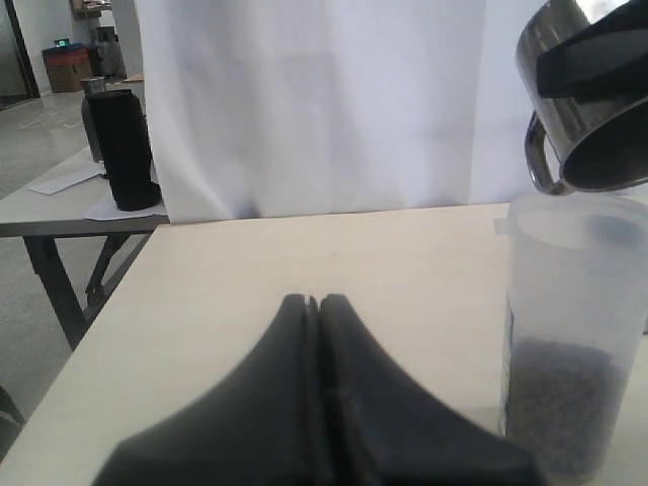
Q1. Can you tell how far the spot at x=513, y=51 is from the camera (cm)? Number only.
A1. 60.7

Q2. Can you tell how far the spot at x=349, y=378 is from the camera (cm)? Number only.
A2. 7.9

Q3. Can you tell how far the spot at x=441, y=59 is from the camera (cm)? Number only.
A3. 61.3

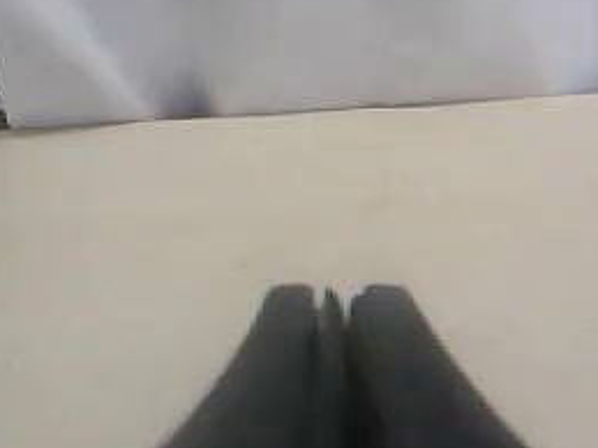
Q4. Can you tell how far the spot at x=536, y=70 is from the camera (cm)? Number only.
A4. 69.9

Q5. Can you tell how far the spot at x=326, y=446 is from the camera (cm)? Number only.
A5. 8.8

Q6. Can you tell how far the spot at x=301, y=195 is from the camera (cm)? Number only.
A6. 63.6

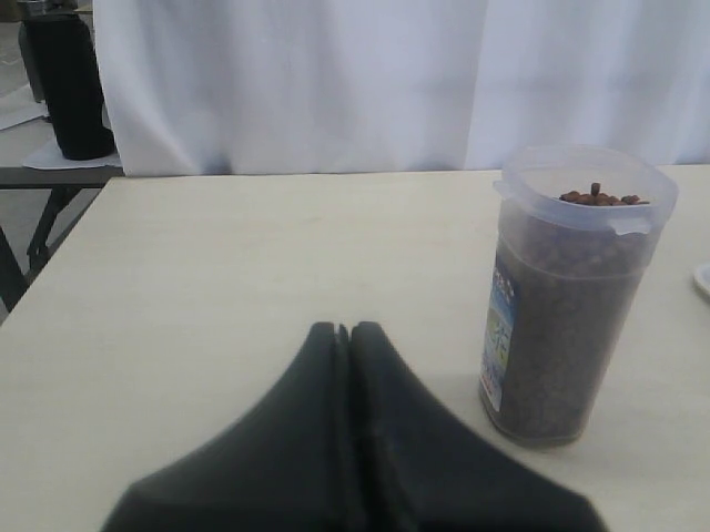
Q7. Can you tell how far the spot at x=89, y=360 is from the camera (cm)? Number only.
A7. 40.2

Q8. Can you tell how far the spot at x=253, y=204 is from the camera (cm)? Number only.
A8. 62.2

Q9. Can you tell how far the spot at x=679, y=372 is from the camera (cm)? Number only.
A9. 38.7

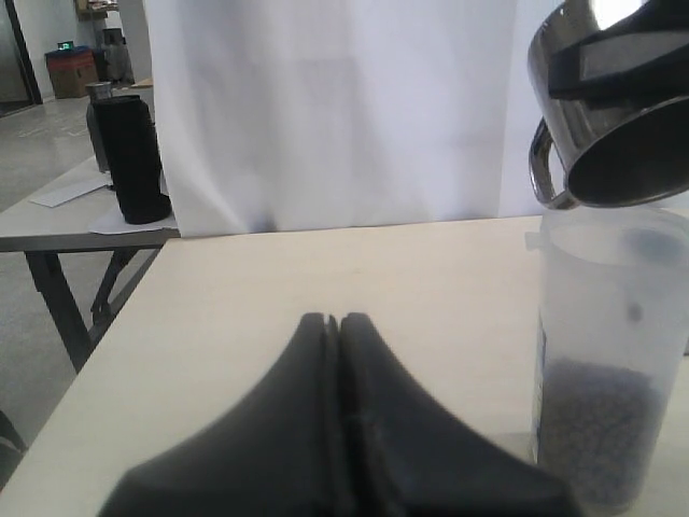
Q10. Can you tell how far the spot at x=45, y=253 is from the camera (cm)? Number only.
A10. 83.3

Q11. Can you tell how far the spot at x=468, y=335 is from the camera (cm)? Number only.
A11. 49.1

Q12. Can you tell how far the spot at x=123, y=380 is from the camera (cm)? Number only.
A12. 47.6

